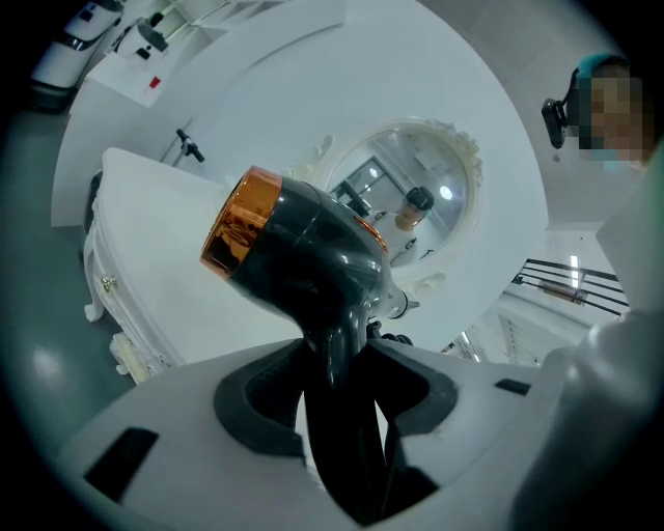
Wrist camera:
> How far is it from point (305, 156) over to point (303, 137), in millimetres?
About 97 millimetres
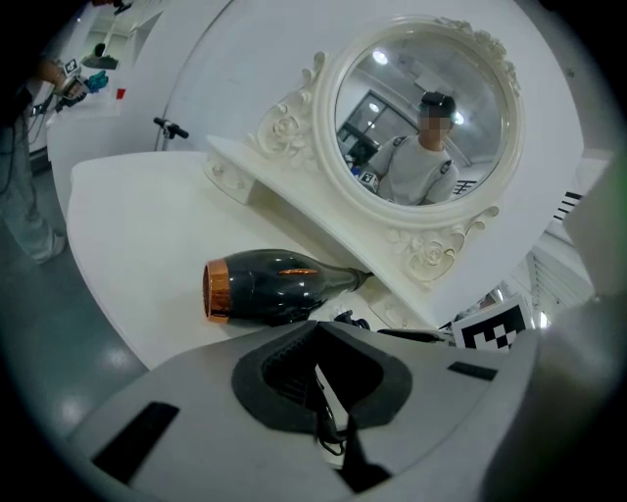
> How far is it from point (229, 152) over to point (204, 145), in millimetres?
About 333 millimetres
